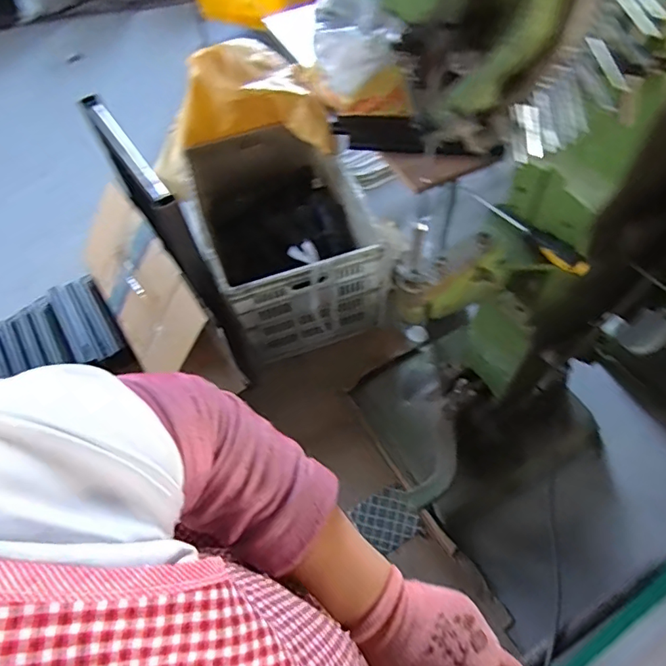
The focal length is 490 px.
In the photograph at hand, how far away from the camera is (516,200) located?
0.811m

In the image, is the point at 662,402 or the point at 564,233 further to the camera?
the point at 662,402

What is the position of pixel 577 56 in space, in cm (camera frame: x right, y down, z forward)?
(16.2, -18.3, 32.2)

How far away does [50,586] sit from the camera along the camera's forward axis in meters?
0.144

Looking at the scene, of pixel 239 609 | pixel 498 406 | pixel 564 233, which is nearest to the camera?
pixel 239 609

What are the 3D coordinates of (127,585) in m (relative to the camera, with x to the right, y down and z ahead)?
(-0.067, 0.082, 0.158)

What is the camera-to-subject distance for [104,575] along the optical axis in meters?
0.154

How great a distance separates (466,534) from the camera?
1.275 m

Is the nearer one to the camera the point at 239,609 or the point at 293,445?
the point at 239,609

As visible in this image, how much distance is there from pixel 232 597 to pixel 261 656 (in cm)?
2.5

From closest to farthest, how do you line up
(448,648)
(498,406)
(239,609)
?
(239,609)
(448,648)
(498,406)

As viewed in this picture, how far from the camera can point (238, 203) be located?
5.776 ft

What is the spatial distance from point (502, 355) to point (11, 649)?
3.885 feet

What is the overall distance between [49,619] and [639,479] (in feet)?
5.498

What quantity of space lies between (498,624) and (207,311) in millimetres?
1018

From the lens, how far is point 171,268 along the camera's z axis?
3.907ft

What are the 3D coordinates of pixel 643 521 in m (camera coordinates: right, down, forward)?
(0.884, 0.535, 1.382)

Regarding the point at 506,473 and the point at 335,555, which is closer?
the point at 335,555

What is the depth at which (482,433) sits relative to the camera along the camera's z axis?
1.236 m

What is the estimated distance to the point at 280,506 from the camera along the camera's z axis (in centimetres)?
34.1

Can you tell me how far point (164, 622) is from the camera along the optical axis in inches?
6.42

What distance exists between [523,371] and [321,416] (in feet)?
2.323

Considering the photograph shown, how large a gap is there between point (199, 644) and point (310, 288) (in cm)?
123.7
